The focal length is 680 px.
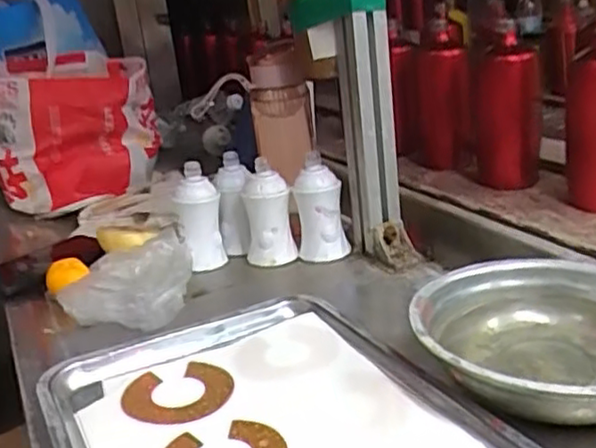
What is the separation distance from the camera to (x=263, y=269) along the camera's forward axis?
2.574 feet

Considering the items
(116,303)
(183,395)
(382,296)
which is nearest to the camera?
(183,395)

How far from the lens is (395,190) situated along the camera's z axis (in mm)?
770

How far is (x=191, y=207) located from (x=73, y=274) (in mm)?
148

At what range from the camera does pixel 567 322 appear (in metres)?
0.553

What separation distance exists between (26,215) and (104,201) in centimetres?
16.7

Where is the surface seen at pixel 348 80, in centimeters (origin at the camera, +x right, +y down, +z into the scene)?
(5.4, -15.2, 72.4)

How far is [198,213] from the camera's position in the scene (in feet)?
2.591

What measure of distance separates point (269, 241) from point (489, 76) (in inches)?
14.10

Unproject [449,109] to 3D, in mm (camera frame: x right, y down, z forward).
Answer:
(219, -165, 985)

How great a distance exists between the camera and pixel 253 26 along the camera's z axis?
58.87 inches

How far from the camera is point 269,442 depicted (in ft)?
1.539

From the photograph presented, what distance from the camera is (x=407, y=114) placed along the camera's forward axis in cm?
108.9

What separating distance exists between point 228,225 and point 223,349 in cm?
23.6

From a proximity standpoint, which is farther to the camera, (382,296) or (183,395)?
(382,296)

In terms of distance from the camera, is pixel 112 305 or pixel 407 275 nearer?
pixel 112 305

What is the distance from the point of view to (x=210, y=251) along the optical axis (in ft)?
2.630

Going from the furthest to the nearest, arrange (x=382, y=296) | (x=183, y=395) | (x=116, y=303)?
(x=382, y=296) → (x=116, y=303) → (x=183, y=395)

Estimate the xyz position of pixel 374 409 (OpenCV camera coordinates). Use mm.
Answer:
(56, 135, 499)

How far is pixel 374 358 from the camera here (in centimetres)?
56.0

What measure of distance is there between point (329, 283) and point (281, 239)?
7.5 cm

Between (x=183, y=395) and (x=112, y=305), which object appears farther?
(x=112, y=305)

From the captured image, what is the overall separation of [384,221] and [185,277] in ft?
0.747
